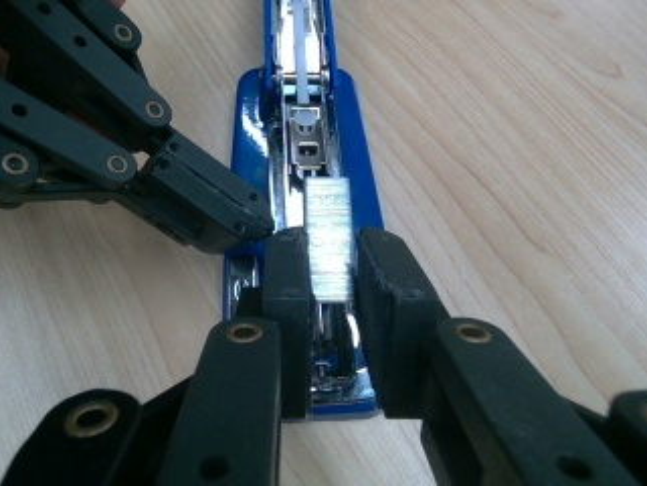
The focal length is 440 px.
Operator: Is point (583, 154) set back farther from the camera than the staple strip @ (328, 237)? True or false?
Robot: true
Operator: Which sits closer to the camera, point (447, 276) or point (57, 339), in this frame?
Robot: That's point (57, 339).
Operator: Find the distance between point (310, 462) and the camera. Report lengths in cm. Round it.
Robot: Around 13 centimetres.
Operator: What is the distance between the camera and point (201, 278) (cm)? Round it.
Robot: Depth: 15 centimetres.
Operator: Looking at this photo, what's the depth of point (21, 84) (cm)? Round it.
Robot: It's roughly 11 centimetres from the lens.
